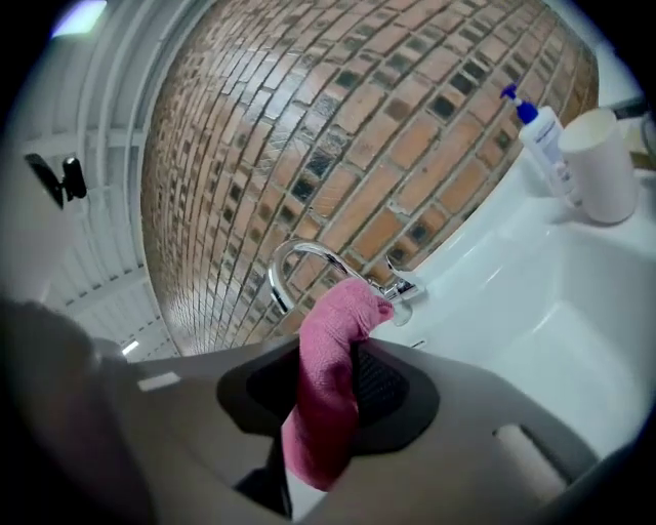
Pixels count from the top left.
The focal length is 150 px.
Operator: What's the depth to the faucet at (277, 271)?
Options: 18.3 cm | 78.8 cm | 48.4 cm | 29.8 cm
Robot: 18.3 cm
Operator: Is the cloth at (342, 308) nearer the camera than the spot at pixel (395, 248) is?
Options: Yes | No
Robot: Yes
Operator: what is distance between the cloth at (342, 308) and the spot at pixel (312, 207)
Options: 27.9 cm | 17.0 cm
Robot: 27.9 cm
Operator: In this picture, how far from the camera is the spot at pixel (287, 122)?
Options: 26.6 cm | 110.7 cm | 226.0 cm | 54.2 cm
Robot: 26.6 cm
Operator: Please determine how far apart the spot at pixel (374, 227) and the faucet at (277, 271) are.
Options: 3.5 cm | 21.1 cm | 6.4 cm | 11.6 cm
Robot: 21.1 cm
Operator: Give me the depth of the spot at pixel (312, 207).
Options: 32.8 cm | 19.0 cm | 56.8 cm
Robot: 32.8 cm
